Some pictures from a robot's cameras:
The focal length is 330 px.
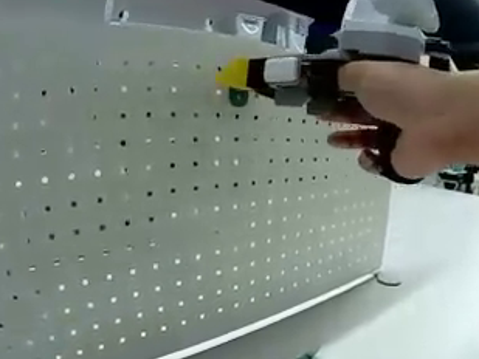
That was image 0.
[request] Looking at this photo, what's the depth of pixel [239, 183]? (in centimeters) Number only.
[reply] 37.9
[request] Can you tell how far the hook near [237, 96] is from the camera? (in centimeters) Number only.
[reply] 36.2
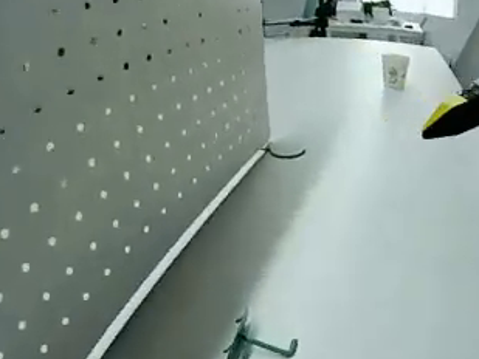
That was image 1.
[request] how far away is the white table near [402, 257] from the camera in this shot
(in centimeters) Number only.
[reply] 25.8
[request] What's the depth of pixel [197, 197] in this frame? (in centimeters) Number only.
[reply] 33.1
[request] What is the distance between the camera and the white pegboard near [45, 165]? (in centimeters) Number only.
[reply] 17.3
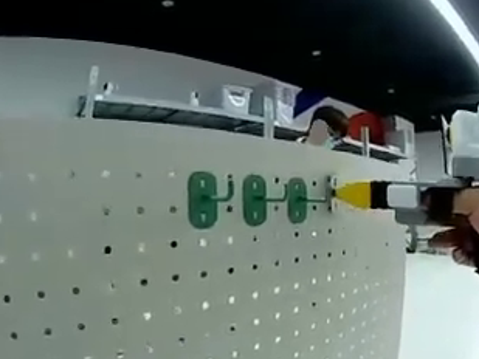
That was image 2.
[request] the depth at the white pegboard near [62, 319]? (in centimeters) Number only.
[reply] 18.6
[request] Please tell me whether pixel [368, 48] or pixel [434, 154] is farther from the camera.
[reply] pixel [434, 154]
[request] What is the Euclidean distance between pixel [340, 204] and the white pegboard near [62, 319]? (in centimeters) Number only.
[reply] 29.8
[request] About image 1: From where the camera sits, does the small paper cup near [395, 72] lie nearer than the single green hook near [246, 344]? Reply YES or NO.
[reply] NO
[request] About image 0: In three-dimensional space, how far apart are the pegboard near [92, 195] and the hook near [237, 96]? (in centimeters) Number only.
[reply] 18.7
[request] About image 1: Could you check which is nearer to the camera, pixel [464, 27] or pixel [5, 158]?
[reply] pixel [5, 158]
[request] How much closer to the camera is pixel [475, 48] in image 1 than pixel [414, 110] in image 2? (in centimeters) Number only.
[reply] 392.0
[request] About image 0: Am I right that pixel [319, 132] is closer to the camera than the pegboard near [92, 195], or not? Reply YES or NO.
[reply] NO
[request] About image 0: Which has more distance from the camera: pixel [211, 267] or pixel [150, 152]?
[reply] pixel [211, 267]
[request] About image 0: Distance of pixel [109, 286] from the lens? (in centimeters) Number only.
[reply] 30.2
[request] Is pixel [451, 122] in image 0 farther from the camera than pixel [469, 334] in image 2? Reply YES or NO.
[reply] NO
